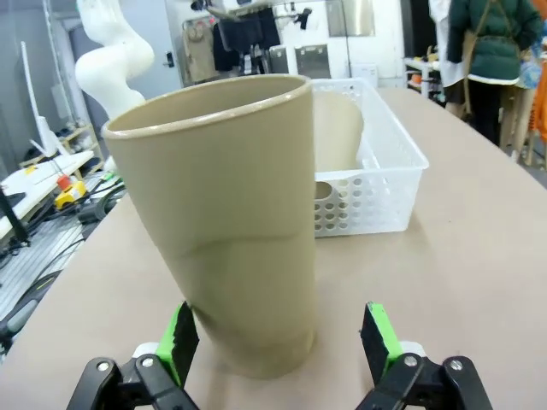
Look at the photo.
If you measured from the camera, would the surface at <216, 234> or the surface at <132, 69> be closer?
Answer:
It looks like the surface at <216, 234> is nearer.
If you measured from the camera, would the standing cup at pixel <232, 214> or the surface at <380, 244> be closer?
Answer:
It looks like the standing cup at pixel <232, 214> is nearer.
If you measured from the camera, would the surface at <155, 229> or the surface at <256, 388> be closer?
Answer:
It looks like the surface at <155, 229> is nearer.
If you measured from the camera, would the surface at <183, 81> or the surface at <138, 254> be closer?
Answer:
It looks like the surface at <138, 254> is nearer.
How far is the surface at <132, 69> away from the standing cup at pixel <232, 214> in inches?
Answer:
Around 30.3 inches.
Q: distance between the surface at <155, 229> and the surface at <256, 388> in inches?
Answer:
4.9 inches or so.
